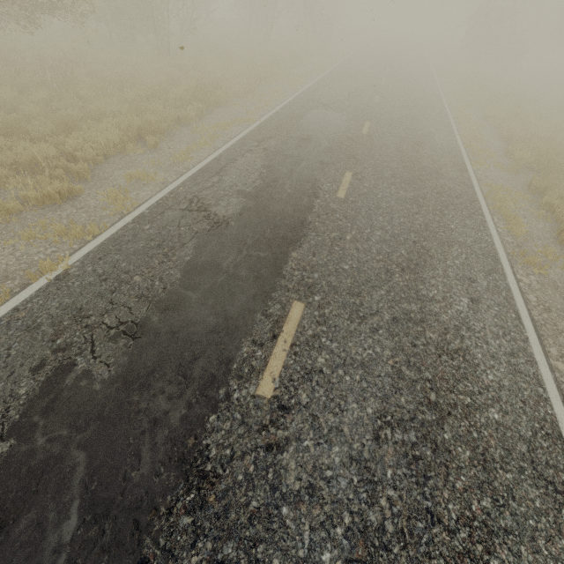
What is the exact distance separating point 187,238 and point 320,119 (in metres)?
8.41

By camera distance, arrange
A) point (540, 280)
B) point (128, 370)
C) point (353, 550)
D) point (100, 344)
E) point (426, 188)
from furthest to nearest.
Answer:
1. point (426, 188)
2. point (540, 280)
3. point (100, 344)
4. point (128, 370)
5. point (353, 550)

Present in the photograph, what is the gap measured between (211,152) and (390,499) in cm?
851

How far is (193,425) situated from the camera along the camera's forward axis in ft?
9.60

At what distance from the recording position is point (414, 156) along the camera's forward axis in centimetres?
912

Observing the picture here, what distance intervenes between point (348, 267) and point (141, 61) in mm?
15851

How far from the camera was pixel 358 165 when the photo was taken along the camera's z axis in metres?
8.03

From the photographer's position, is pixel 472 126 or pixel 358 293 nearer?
pixel 358 293

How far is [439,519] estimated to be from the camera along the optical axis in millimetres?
2643

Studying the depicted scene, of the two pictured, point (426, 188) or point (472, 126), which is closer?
point (426, 188)

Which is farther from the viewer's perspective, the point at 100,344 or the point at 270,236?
the point at 270,236

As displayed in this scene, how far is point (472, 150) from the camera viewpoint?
432 inches

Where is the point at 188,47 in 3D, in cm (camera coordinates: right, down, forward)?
(-582, -1456, 1748)

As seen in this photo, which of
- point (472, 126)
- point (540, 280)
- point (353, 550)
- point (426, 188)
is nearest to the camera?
point (353, 550)

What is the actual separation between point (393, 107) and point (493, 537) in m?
15.3

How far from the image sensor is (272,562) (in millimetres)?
2293

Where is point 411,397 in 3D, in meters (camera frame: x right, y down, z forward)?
(1.57, 1.41, 3.43)

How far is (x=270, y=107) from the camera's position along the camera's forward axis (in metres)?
11.7

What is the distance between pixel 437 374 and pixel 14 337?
17.6 feet

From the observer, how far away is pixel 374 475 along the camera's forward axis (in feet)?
9.21

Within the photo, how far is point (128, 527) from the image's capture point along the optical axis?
2.34 metres

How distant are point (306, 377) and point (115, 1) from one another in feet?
72.6
